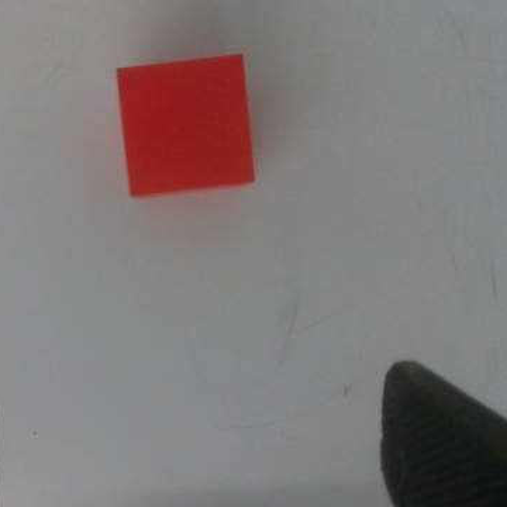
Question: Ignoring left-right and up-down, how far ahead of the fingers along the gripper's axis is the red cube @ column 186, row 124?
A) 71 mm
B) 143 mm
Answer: B

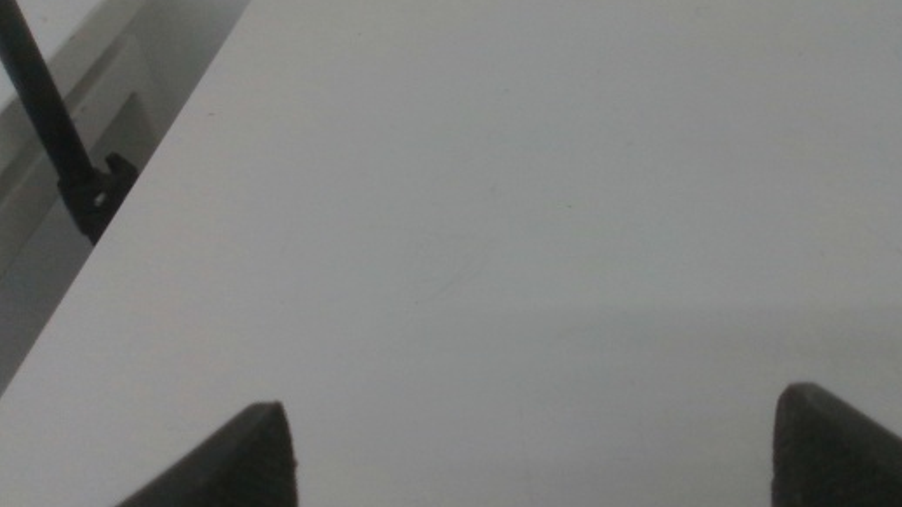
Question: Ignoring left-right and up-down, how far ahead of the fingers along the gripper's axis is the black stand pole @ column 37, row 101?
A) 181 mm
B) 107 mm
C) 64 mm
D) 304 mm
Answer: D

